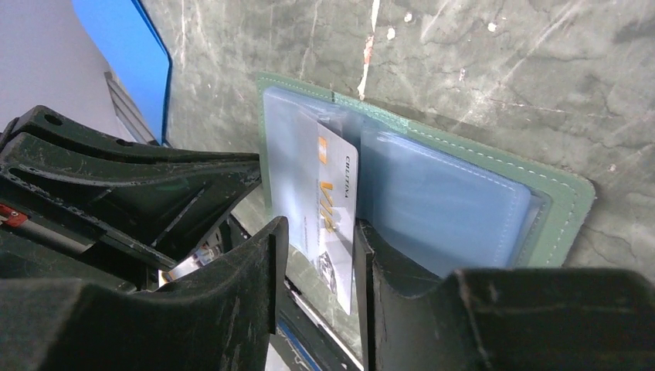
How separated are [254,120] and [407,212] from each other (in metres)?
0.13

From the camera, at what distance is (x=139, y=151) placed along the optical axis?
186mm

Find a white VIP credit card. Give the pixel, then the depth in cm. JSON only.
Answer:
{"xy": [334, 193], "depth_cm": 14.9}

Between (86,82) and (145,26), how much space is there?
305 millimetres

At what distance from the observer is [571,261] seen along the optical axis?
0.10m

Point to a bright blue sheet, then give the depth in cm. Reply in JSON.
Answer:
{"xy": [123, 46], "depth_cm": 36.0}

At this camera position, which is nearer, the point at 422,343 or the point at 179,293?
the point at 422,343

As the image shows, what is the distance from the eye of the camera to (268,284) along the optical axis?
10.3 cm

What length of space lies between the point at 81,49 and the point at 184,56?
0.35m

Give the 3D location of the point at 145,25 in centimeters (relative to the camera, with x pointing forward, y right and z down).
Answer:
(29.7, -16.8, -14.1)

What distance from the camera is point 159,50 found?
296 mm

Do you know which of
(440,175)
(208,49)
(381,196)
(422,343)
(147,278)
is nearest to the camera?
(422,343)

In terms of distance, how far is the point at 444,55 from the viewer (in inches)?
4.21

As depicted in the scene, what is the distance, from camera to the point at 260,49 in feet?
0.60

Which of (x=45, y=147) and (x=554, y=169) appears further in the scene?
(x=45, y=147)

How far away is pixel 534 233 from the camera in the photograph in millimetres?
103

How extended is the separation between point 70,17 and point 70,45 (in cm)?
3.9

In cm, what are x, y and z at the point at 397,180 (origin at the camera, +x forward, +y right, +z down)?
(12.8, 2.4, -0.1)

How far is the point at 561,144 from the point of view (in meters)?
0.09
